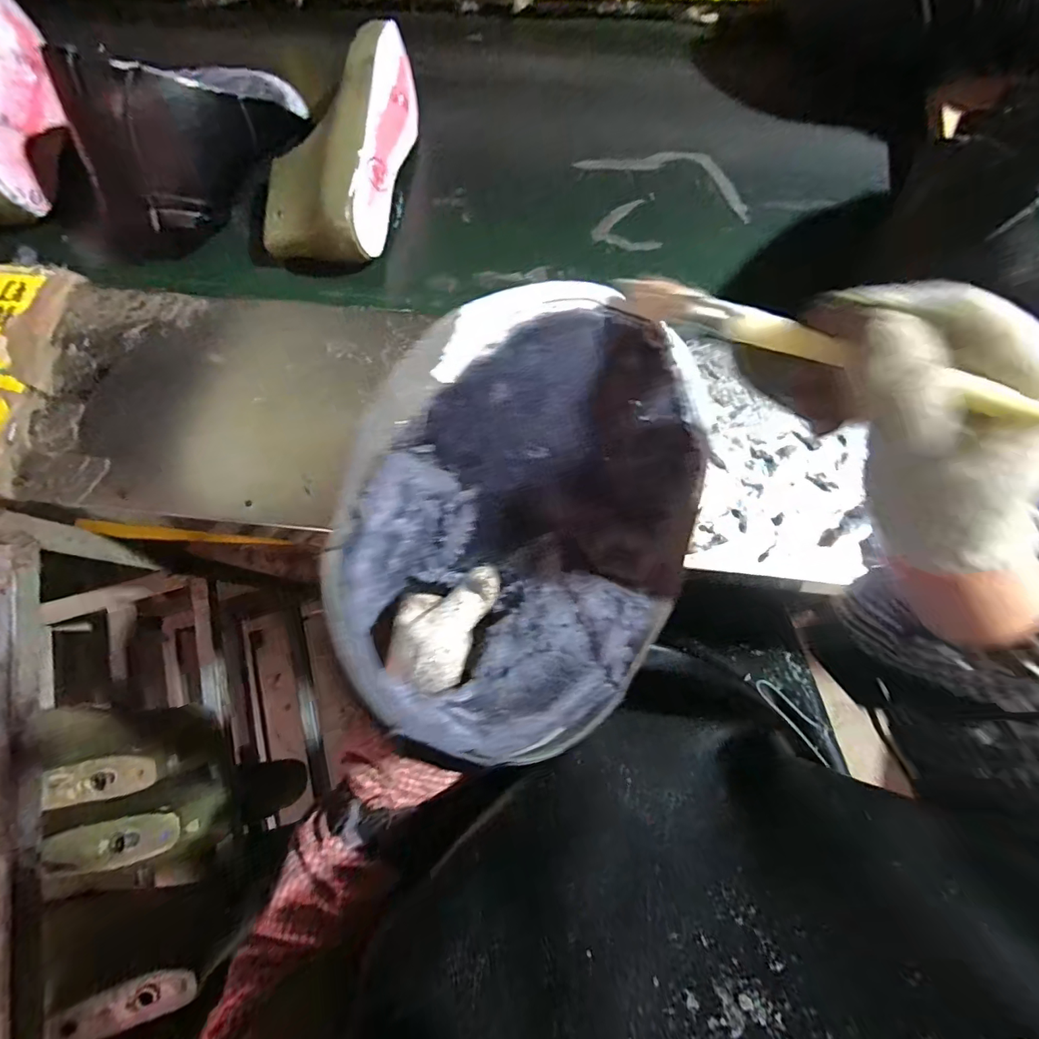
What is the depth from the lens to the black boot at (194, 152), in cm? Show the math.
Edges: (69, 127), (309, 127)
Physical size across the line of sight ≈ 23.6 cm
Size in pixels = 309 − 69 = 240 px
Focal length ≈ 450 px
Depth = focal length × physical size ÷ size in pixels = 450 × 23.6 ÷ 240 = 44.2 cm
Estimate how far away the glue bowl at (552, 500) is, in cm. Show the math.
Edges: (515, 286), (515, 766)
Physical size across the line of sight ≈ 26.8 cm
Size in pixels = 766 − 286 = 480 px
Depth = focal length × physical size ÷ size in pixels = 450 × 26.8 ÷ 480 = 25.1 cm
